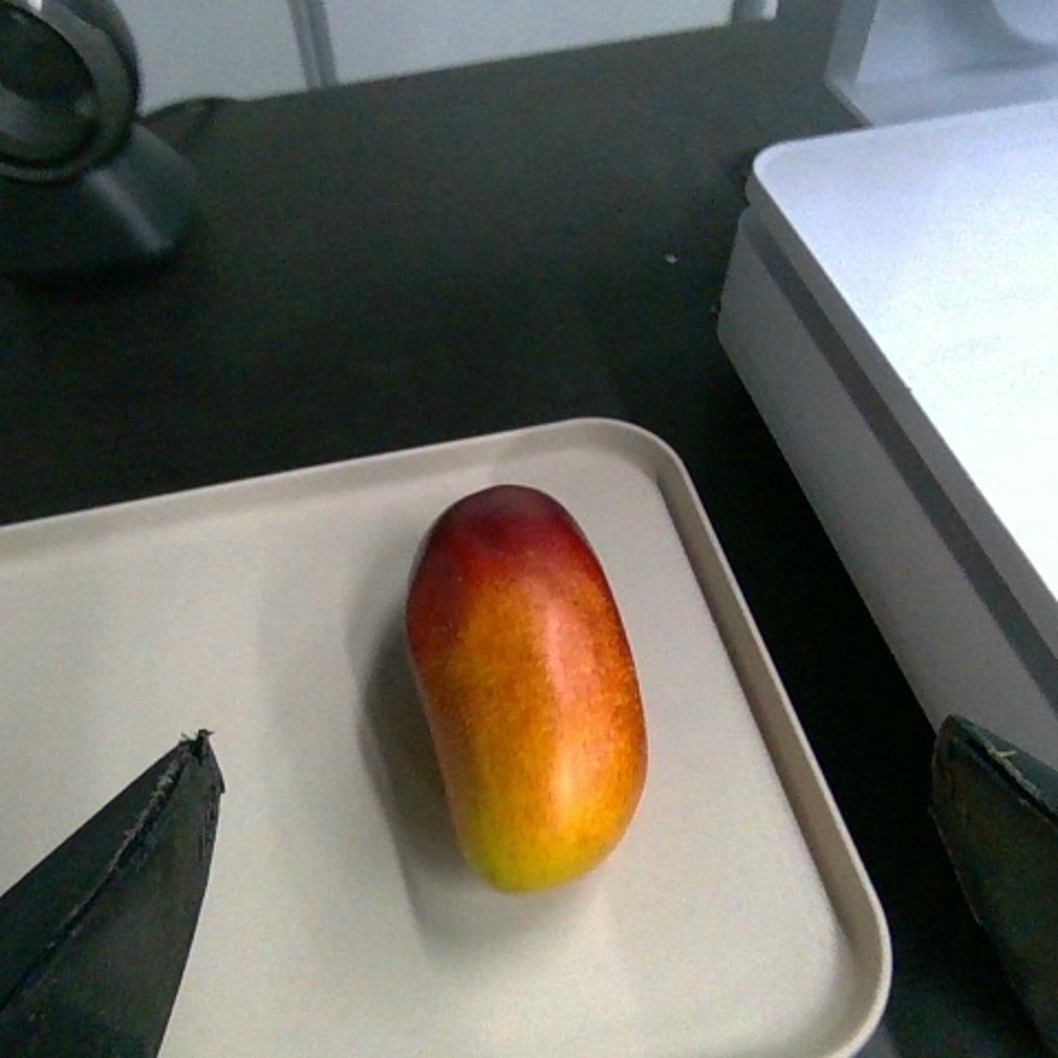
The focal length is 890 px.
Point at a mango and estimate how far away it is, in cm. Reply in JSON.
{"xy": [527, 686], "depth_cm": 21.8}
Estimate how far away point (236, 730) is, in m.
0.277
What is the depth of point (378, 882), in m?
0.246
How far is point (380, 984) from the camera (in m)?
0.230
